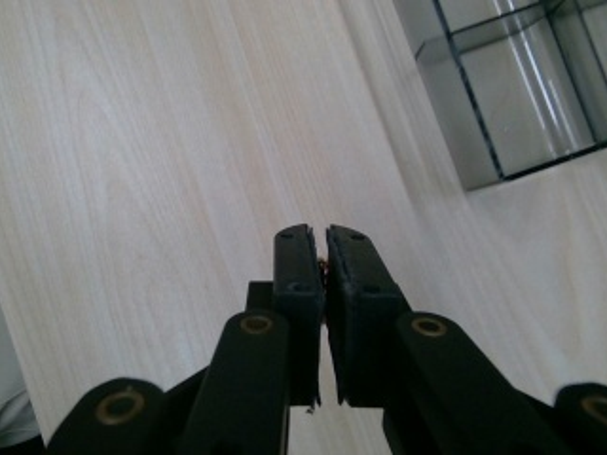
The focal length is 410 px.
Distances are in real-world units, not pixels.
The vector from pixel <403, 404> to pixel <215, 61> has a length of 17.0 cm.
Pixel <36, 317> has a depth from the camera of 18.2 cm.
Along the camera's viewing axis, pixel <480, 357> is 6.3 cm out.
The range from the camera to pixel <139, 249> is 18.4 cm.
From where the picture was taken, pixel <296, 364> is about 7.6 cm away.
